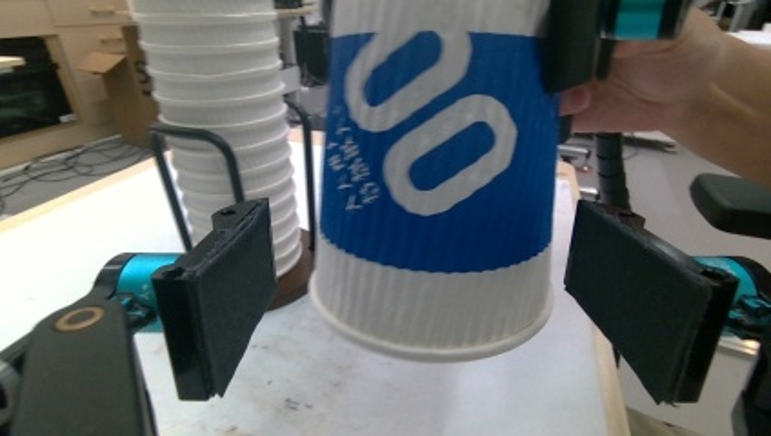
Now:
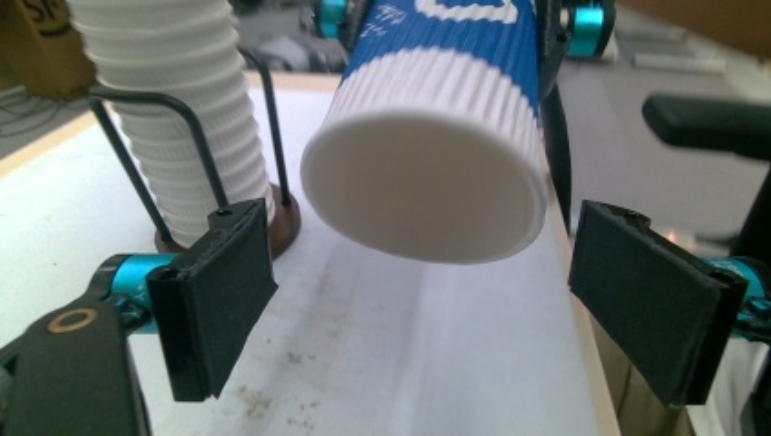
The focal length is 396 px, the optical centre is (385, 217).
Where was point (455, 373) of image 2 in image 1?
out of view
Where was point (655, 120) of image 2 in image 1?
[702, 199]
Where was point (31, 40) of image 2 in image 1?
[135, 98]
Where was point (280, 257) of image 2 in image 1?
[299, 300]
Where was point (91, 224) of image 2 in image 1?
[134, 250]
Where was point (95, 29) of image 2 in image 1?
[162, 73]
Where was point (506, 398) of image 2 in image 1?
out of view
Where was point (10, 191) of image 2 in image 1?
[76, 214]
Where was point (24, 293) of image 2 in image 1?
[60, 305]
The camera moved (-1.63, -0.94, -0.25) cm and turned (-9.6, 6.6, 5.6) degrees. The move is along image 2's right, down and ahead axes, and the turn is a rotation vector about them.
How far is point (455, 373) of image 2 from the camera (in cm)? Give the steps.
In image 1: out of view, so can't triangulate
Estimated depth ≈ 21.9 cm
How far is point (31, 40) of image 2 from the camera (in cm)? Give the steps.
In image 1: (135, 98)
Lens distortion: small
With the camera's turn undone = (135, 98) rotated by (9.6, -6.6, -5.6) degrees = (30, 38)
Shift in y = 38 − 40 = -2 px, too small to triangulate
Estimated depth ≈ 187.9 cm
